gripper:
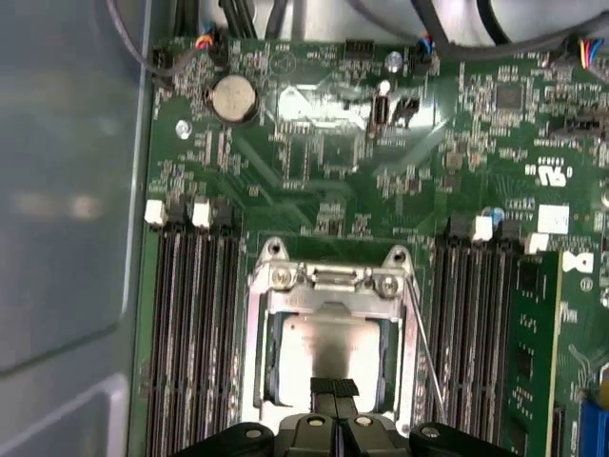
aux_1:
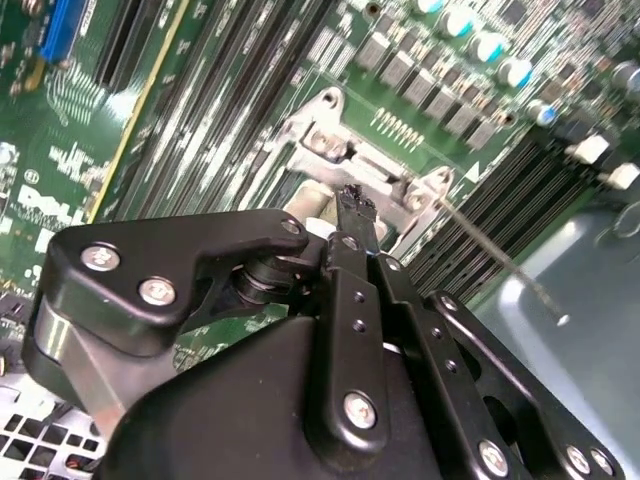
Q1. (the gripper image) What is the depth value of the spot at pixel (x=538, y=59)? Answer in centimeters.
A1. ~16.6 cm

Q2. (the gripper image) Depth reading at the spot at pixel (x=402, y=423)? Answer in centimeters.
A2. ~16.5 cm

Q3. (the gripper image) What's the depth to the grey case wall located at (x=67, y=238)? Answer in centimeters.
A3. ~12.9 cm

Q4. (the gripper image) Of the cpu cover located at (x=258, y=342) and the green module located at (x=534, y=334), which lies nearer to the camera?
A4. the green module

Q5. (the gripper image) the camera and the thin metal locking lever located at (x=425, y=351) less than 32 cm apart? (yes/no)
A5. yes

